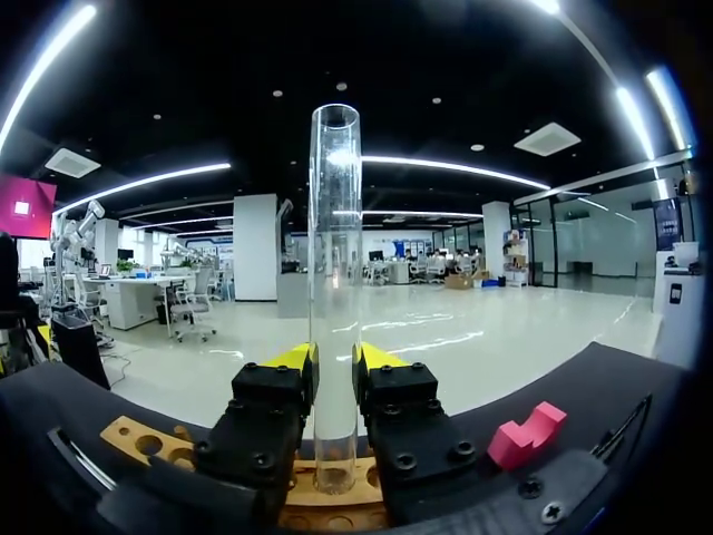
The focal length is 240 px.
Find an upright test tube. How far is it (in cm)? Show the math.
Location: (335, 224)
Edges: (310, 298), (364, 297)
Apparent size = √((364 − 310)² + (298 − 297)²) = 54 px
True size ≈ 2.2 cm
Depth = focal length × true size ÷ apparent size = 240 × 2.2 ÷ 54 = 9.8 cm
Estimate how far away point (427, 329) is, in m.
2.983
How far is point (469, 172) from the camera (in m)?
4.074
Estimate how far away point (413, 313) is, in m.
3.782
